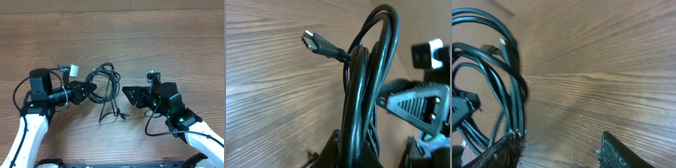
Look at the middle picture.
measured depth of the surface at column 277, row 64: 29cm
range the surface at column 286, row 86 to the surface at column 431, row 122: 24cm
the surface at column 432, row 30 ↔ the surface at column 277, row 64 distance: 83cm
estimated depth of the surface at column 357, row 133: 6cm
